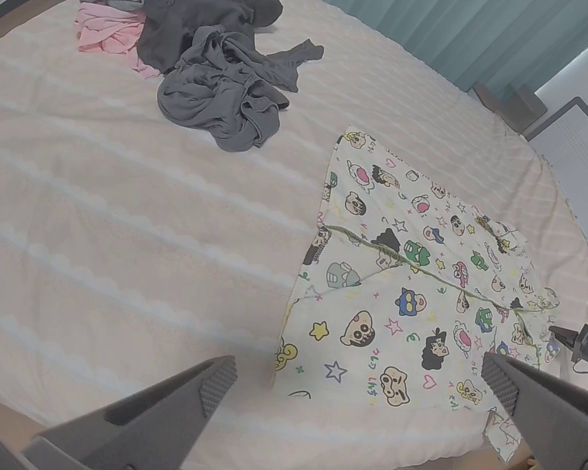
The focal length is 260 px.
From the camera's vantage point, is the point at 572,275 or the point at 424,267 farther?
the point at 572,275

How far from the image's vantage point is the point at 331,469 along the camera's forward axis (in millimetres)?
220

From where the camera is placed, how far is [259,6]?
47.6cm

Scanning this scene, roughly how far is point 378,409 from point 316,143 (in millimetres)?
400

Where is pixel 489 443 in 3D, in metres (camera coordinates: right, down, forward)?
(0.281, 0.337, 0.263)

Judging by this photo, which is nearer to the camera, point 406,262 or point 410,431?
point 410,431

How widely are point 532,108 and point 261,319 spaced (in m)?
1.85

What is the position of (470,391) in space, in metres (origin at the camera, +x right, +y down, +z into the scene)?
(0.245, 0.236, 0.289)

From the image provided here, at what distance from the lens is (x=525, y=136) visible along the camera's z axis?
44.29 inches

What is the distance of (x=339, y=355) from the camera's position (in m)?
0.27

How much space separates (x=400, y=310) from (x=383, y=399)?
4.70 inches

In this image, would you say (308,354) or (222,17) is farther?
(222,17)

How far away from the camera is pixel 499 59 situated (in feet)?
3.51

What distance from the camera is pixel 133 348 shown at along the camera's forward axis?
0.720 ft

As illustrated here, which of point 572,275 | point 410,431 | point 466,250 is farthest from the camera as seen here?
point 572,275

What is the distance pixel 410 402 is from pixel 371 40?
3.737 ft

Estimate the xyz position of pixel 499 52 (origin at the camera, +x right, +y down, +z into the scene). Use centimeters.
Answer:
(115.9, -112.2, 103.1)

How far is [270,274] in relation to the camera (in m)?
0.30

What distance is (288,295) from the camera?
29.3 centimetres

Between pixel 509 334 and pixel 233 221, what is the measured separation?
511 mm

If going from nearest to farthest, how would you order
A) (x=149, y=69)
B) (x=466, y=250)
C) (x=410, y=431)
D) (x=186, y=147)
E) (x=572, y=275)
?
(x=410, y=431) < (x=186, y=147) < (x=149, y=69) < (x=466, y=250) < (x=572, y=275)

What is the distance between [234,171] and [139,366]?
0.25 metres

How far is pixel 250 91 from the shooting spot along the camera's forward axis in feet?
1.22
